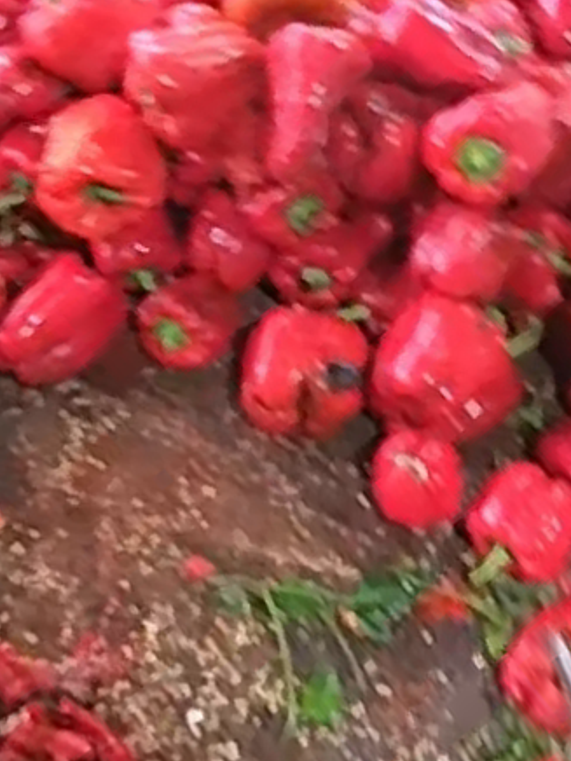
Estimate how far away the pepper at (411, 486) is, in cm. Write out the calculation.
Edge pixels: (415, 430), (415, 531)
True size: about 7.8 cm
Size in the image = 531 - 430 = 101 px
Focal length: about 1180 px
Distance = focal length * true size / size in the image = 1180 * 7.8 / 101 = 91.1 cm
